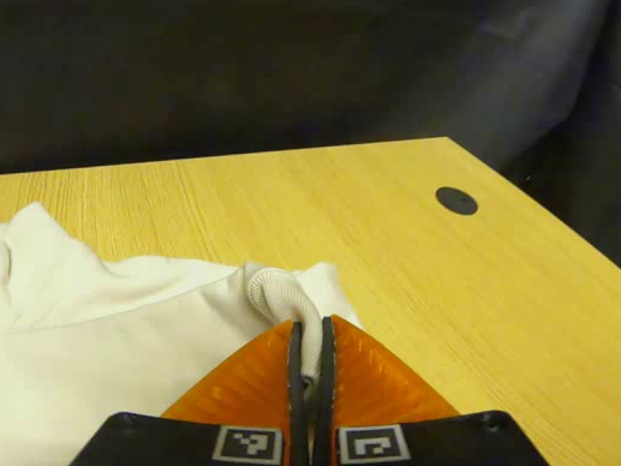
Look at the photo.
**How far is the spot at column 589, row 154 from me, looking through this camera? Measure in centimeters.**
The spot at column 589, row 154 has a depth from the camera of 55.0 centimeters.

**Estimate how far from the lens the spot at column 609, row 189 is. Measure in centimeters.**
In this image, the depth of the spot at column 609, row 189 is roughly 55.1 centimeters.

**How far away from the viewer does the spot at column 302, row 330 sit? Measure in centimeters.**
From the lens, the spot at column 302, row 330 is about 14.3 centimeters away.

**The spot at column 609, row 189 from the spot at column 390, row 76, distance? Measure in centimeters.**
As the crow flies, the spot at column 609, row 189 to the spot at column 390, row 76 is 50.5 centimeters.

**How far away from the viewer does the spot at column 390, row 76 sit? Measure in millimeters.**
The estimated depth of the spot at column 390, row 76 from the camera is 395 millimeters.

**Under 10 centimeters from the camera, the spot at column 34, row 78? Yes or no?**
No

